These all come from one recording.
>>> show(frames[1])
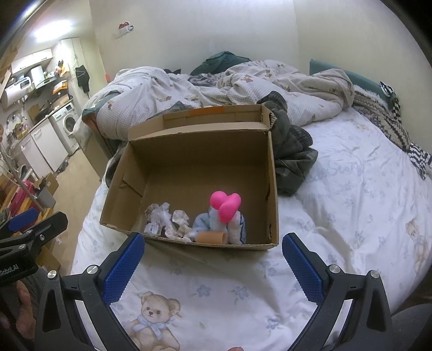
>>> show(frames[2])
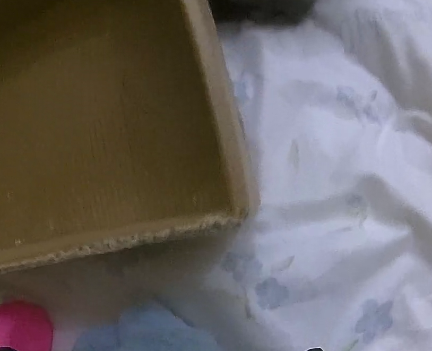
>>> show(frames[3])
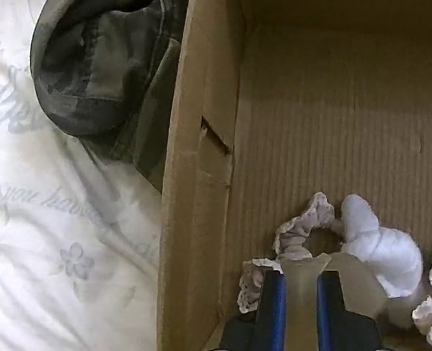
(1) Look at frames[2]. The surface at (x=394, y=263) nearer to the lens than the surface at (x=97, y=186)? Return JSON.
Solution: {"estimate": true}
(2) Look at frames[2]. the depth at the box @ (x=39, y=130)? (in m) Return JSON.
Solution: {"estimate_m": 0.196}
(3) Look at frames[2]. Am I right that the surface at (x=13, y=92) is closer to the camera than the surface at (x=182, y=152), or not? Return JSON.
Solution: {"estimate": false}
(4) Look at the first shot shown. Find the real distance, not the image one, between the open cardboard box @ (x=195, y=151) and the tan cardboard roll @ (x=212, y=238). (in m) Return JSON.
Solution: {"estimate_m": 0.177}
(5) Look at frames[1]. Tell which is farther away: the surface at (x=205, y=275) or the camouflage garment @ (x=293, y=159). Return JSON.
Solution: {"estimate": "camouflage garment @ (x=293, y=159)"}
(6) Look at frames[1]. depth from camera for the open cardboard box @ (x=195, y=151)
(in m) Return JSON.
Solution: {"estimate_m": 0.333}
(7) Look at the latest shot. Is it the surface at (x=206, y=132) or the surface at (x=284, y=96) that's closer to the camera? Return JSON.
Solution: {"estimate": "surface at (x=206, y=132)"}
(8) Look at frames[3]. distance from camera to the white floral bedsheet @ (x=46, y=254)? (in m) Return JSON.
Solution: {"estimate_m": 0.230}
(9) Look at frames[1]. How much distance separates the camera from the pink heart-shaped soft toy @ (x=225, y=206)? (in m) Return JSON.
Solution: {"estimate_m": 0.221}
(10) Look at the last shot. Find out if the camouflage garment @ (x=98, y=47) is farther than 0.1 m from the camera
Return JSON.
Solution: {"estimate": true}
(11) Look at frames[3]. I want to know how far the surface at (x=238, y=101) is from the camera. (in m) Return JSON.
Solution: {"estimate_m": 0.228}
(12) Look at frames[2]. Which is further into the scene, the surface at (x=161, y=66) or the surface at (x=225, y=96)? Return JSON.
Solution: {"estimate": "surface at (x=161, y=66)"}
